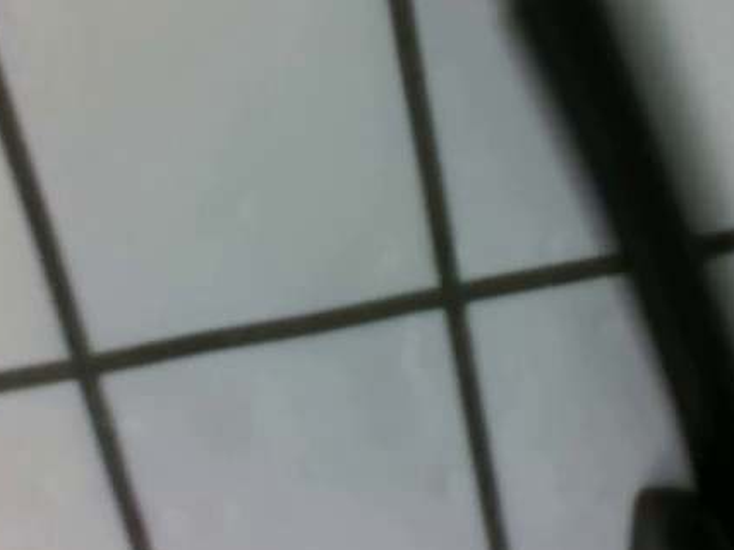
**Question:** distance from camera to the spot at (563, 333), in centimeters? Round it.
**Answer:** Roughly 12 centimeters.

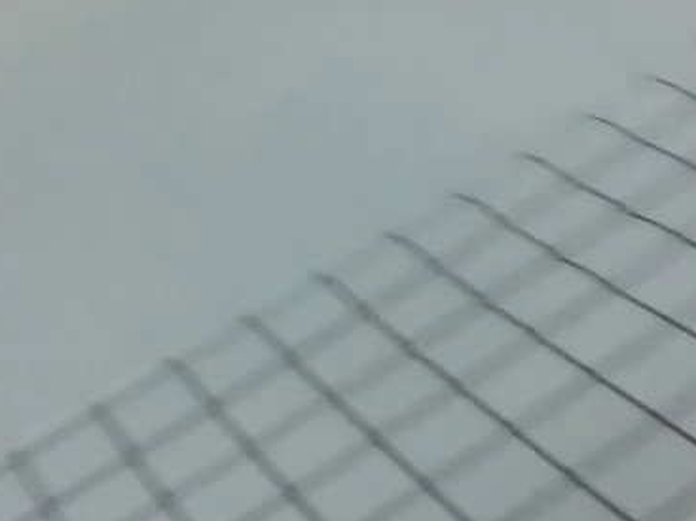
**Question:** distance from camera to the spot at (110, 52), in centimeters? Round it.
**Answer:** Roughly 54 centimeters.

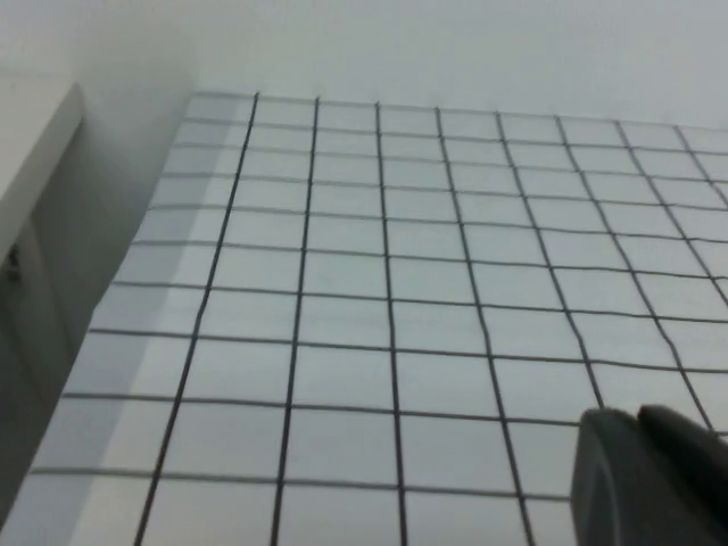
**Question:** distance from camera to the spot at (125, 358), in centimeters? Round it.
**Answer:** Roughly 34 centimeters.

